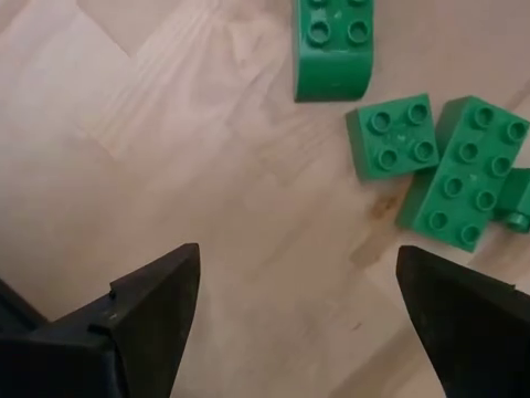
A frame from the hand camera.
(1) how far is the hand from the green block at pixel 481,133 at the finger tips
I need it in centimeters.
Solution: 11.0 centimeters
